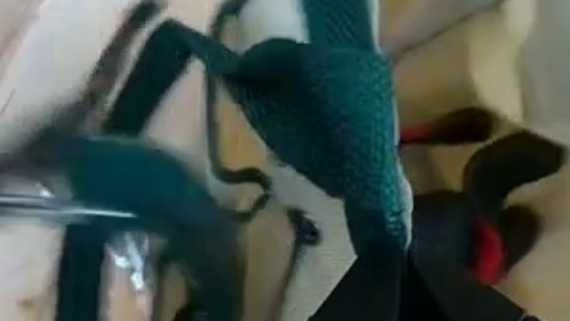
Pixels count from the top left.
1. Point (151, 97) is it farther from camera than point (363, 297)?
Yep.
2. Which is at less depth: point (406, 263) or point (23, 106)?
The nearer one is point (406, 263).
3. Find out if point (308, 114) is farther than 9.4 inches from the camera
Nope.
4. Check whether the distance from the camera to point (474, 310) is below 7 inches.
Yep.
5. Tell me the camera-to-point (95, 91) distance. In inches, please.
That's 9.4 inches.
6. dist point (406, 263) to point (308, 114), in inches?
Estimated: 1.3 inches.
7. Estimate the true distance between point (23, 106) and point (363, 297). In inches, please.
roughly 7.5 inches
